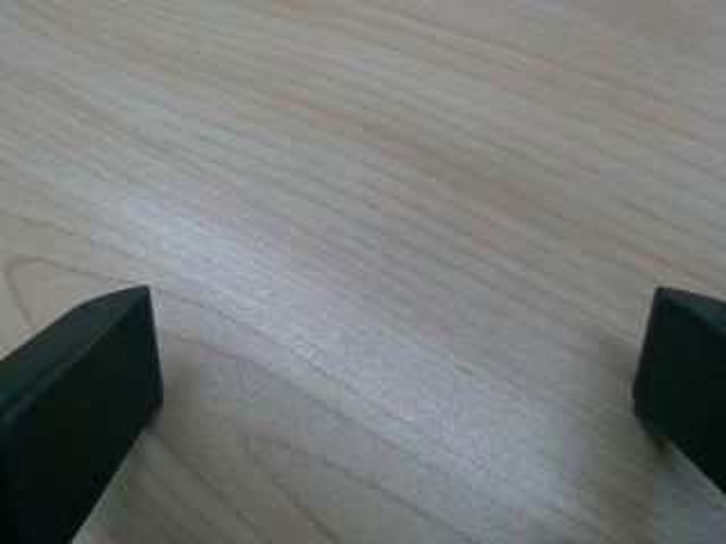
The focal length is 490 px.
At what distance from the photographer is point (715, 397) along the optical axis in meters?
0.07

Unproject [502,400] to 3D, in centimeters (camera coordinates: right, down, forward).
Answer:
(2.7, 2.5, 9.6)

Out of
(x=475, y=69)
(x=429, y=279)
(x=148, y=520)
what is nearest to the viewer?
(x=148, y=520)

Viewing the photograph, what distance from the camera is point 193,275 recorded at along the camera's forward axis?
10.7 centimetres

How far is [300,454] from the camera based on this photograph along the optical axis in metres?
0.09

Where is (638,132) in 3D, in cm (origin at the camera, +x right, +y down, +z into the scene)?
(7.1, -3.6, 12.7)

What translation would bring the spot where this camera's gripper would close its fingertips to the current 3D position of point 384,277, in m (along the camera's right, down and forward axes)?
(-0.002, -0.005, -0.005)

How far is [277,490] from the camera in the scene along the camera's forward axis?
0.289 ft

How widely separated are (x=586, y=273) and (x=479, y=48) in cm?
7.3

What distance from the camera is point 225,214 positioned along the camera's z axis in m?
0.12

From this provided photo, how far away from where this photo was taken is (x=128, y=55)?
0.14 metres

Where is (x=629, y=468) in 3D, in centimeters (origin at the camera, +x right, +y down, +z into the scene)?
(4.9, 3.6, 9.1)

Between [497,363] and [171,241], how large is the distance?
7.6cm

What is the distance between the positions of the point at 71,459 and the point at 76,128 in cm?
9.6

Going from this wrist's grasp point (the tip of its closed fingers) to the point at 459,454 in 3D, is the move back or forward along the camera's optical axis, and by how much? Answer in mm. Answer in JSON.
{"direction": "back", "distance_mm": 21}

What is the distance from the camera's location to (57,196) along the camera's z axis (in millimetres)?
116

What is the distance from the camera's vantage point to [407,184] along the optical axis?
11.9 centimetres

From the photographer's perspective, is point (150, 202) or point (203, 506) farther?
point (150, 202)

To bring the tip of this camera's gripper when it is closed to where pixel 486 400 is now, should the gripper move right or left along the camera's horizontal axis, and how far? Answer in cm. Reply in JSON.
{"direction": "right", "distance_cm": 1.7}

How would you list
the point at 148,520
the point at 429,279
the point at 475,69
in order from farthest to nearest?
the point at 475,69, the point at 429,279, the point at 148,520

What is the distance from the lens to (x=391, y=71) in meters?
0.14

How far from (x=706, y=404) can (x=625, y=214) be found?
2.20 inches

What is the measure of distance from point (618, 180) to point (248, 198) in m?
0.09

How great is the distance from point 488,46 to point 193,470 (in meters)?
0.13

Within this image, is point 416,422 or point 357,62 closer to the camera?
point 416,422

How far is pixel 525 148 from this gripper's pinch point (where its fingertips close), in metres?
0.05
